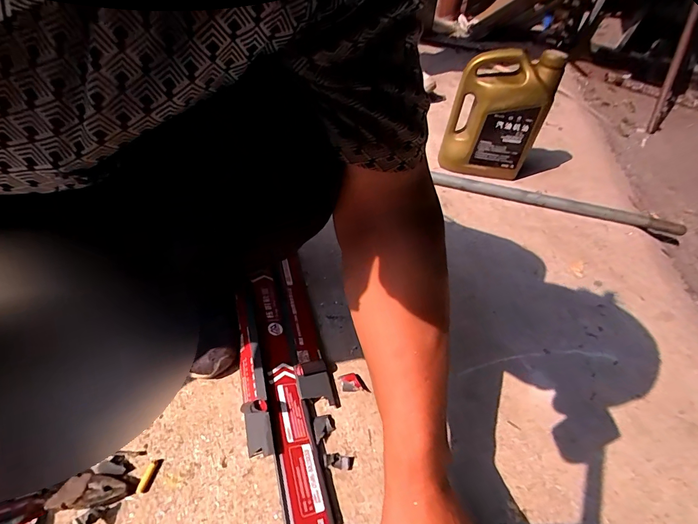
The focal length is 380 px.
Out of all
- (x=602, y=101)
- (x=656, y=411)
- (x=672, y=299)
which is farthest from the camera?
(x=602, y=101)

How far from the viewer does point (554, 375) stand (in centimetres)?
54.7

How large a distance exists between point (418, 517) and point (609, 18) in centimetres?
225.3

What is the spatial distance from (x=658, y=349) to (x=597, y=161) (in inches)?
20.86

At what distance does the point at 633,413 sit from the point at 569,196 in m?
0.48

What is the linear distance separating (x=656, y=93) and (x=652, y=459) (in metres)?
1.27

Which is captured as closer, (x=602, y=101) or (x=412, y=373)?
(x=412, y=373)

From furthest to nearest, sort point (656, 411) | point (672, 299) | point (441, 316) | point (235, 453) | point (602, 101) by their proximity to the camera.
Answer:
point (602, 101) → point (672, 299) → point (656, 411) → point (235, 453) → point (441, 316)

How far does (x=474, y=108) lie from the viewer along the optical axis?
805 mm

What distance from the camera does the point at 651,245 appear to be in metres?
0.77

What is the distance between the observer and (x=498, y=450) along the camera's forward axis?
473 mm

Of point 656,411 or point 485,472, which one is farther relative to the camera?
point 656,411

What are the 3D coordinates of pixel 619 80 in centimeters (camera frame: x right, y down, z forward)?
(103.4, -69.4, 143.6)

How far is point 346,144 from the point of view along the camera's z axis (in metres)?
0.23

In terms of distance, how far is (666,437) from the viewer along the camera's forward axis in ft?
1.62

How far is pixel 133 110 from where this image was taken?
175 millimetres

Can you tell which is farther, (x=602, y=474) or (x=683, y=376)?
(x=683, y=376)

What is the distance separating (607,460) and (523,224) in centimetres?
43.9

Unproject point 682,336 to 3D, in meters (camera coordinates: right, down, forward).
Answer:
(0.534, 0.119, 0.601)

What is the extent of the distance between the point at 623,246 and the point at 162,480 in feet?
2.88

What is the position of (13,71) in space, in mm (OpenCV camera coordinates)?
(-140, -80, 157)

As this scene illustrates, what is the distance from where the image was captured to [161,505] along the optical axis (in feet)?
1.32

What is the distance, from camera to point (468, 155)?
83.9cm
